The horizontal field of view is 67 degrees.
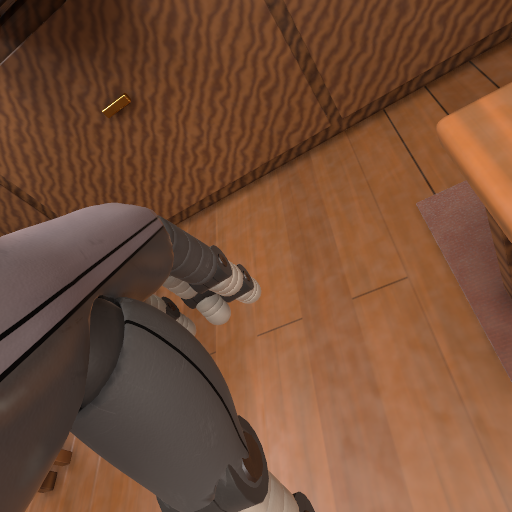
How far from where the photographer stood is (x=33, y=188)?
1416mm

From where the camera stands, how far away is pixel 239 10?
1.041 metres

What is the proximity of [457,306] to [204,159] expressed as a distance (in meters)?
0.942

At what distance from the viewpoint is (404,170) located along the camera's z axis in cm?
110.3

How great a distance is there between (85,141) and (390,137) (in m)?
0.995

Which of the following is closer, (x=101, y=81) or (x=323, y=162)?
(x=101, y=81)

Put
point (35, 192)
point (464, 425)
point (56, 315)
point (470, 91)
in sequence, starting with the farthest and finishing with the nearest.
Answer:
point (35, 192) → point (470, 91) → point (464, 425) → point (56, 315)

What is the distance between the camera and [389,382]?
0.801 metres

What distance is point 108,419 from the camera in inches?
2.79

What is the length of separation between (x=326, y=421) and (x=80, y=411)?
843mm

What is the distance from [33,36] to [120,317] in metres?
1.288

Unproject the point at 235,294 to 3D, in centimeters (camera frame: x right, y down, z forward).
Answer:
(-1.0, 1.9, 18.6)

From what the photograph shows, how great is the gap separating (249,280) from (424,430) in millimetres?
691

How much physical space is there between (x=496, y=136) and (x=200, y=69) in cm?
92.2

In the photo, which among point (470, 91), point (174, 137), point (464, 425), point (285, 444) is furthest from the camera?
point (174, 137)

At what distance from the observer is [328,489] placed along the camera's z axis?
751 millimetres

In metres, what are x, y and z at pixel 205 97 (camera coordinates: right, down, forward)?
(-0.158, -0.496, 1.211)

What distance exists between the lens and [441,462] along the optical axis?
67.7 cm

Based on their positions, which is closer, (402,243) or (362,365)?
(362,365)

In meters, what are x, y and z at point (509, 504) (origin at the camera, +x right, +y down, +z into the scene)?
(0.394, 0.386, 0.600)

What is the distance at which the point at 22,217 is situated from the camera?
151.2 cm

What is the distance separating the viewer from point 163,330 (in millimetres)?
79
